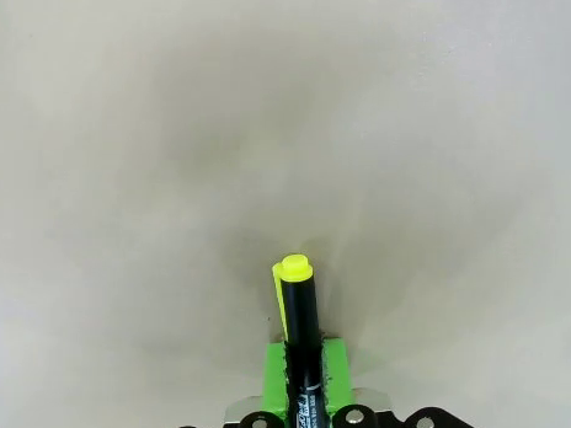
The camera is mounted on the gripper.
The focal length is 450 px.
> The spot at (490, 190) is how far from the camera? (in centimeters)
13.3
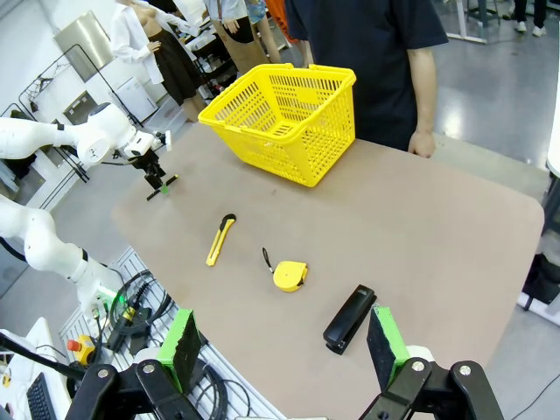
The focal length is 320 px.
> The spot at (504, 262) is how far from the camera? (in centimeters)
45.9
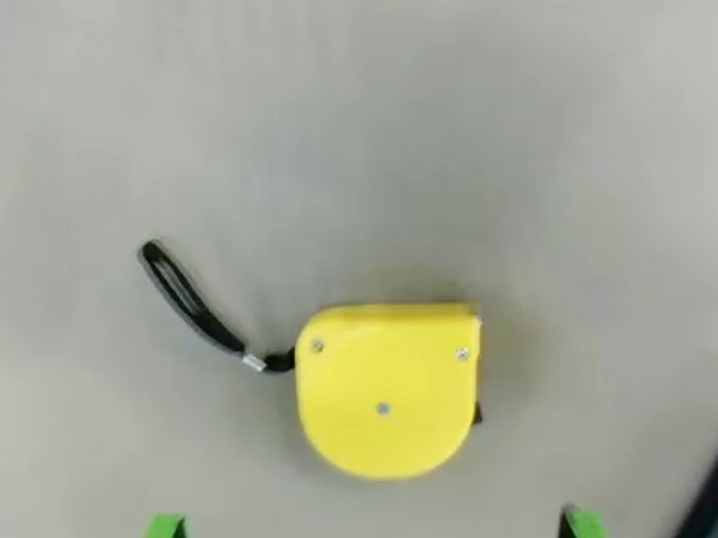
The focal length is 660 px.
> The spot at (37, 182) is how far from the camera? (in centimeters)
22.0
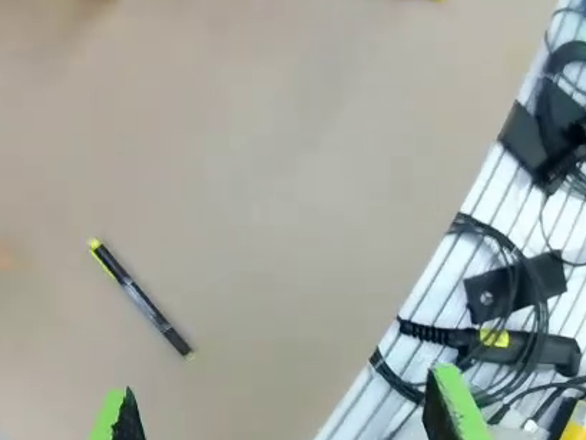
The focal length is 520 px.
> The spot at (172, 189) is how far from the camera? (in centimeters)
44.4
